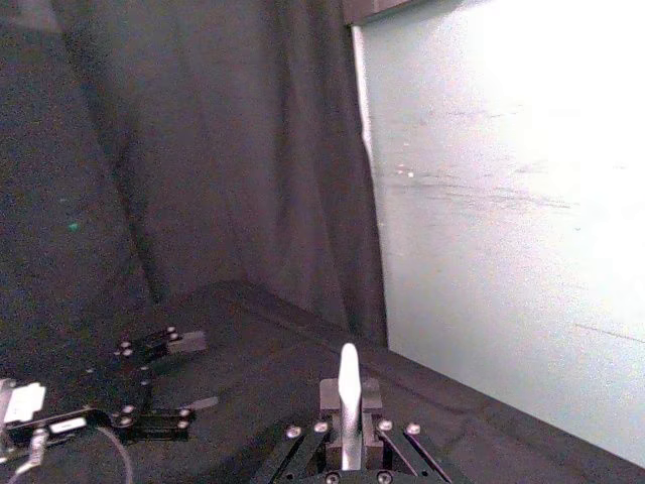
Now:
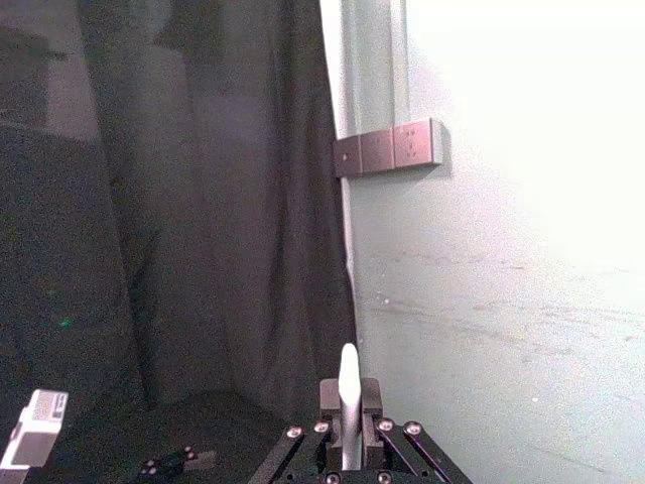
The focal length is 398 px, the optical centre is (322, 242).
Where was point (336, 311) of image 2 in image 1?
[352, 190]
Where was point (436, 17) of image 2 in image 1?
out of view
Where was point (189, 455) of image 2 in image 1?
[171, 338]
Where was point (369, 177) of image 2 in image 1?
[386, 19]
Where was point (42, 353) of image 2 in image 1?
[27, 246]
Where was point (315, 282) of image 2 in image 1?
[328, 159]
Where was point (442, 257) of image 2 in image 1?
[479, 111]
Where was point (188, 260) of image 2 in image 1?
[177, 138]
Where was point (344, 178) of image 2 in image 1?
[355, 26]
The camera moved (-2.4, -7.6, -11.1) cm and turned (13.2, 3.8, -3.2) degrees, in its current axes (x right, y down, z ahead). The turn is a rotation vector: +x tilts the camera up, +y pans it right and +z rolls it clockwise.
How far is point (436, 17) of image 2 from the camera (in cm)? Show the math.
In image 1: out of view, so can't triangulate
Estimated depth: about 75.2 cm
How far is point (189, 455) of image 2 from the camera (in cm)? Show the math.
In image 1: (171, 338)
Lens distortion: small
Without the rotation = (171, 338) rotated by (-13.2, -3.8, 3.2) degrees = (116, 437)
Disparity in x = 116 - 189 = -73 px
Pixels from centre = 116 - 322 = -206 px
Depth = (focal length * move right - pixels from centre * move ahead) / disparity = (398 * (-2.4) - (-206) * (-11.1)) / (-73) = (-955.2 - 2286.6) / (-73) = -3241.8 / (-73) = 44.4 cm
